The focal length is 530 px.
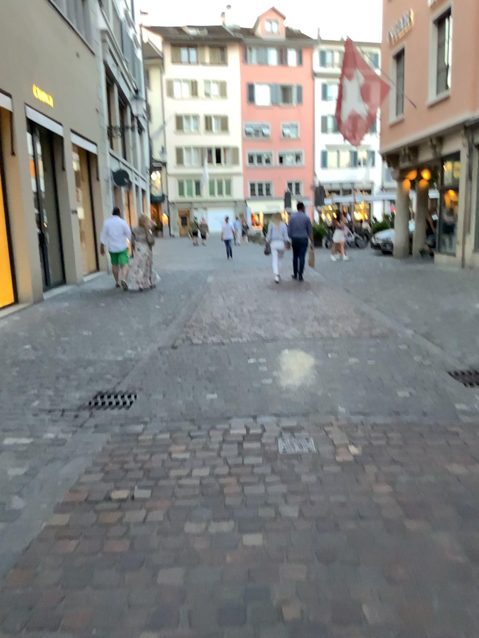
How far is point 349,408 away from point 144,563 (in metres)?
2.06

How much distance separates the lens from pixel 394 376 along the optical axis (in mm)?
4418

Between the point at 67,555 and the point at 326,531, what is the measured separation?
1083 mm

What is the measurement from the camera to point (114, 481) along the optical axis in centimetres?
281

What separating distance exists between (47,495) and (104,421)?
3.47 feet

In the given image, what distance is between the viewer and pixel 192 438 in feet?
11.0

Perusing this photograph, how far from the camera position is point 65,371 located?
16.3 ft

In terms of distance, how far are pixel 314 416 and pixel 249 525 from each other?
1432mm

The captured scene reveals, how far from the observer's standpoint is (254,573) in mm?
1991

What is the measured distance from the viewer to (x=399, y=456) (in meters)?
2.96

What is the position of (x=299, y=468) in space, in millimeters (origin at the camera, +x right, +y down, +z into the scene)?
(328, 842, 2850)

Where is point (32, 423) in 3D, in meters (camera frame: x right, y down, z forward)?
(-1.45, 0.79, 3.74)

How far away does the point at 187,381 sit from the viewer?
14.9 feet

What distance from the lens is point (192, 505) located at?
250 centimetres

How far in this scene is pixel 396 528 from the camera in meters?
2.25

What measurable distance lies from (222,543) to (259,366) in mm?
2678

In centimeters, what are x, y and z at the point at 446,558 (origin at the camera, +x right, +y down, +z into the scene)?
(80, 95, 205)
